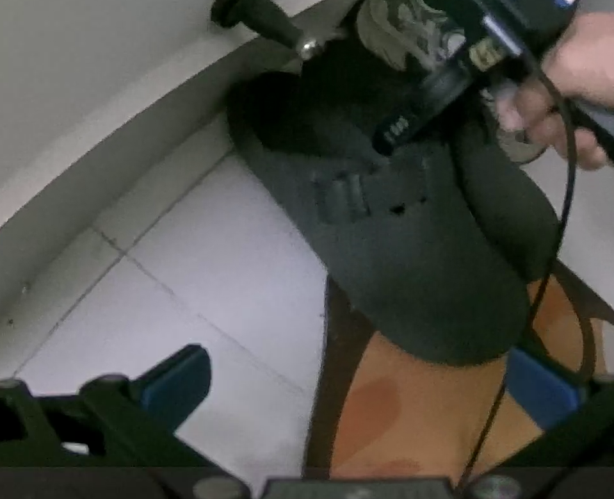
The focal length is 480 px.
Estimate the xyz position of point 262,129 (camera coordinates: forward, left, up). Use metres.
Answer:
(0.341, 0.034, 0.088)

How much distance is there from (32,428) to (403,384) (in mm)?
283

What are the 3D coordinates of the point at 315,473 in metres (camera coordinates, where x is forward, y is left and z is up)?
(0.271, -0.002, -0.139)

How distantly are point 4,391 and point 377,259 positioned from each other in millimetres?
253

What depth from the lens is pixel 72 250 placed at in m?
0.282

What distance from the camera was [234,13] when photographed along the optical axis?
0.275m

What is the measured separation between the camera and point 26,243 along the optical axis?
0.756 ft

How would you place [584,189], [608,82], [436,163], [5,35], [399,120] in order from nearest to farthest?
[5,35]
[608,82]
[399,120]
[436,163]
[584,189]

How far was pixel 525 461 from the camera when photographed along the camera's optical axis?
64mm

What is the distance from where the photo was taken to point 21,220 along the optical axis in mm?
212

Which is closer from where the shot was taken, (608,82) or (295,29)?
(608,82)

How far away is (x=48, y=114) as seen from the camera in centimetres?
20.3

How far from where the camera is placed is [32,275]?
0.259m

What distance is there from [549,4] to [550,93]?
0.047m

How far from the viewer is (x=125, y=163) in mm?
286

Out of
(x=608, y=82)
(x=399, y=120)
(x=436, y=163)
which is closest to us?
(x=608, y=82)

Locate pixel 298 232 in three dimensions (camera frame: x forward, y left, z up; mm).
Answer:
(353, 6, 13)

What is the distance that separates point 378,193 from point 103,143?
6.83 inches

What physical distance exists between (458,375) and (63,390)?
0.912 ft

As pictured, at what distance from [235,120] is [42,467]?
31.3 cm

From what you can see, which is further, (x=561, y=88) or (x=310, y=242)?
(x=310, y=242)

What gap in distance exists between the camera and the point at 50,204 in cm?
23.1

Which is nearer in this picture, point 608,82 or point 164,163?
point 608,82
